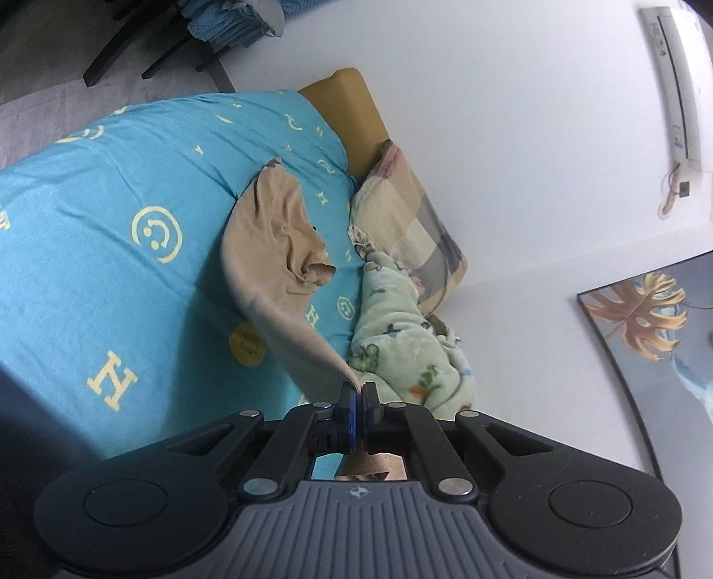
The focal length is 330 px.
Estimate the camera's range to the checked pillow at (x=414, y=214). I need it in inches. The depth is 47 inches.
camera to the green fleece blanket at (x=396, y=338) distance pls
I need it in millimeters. 796 millimeters, roughly.
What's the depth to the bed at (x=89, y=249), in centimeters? Roughly 26 centimeters from the viewpoint.
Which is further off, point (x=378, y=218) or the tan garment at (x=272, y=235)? Point (x=378, y=218) sits farther back.
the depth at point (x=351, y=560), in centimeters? Its depth is about 4 centimeters.
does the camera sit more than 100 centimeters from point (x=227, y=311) no
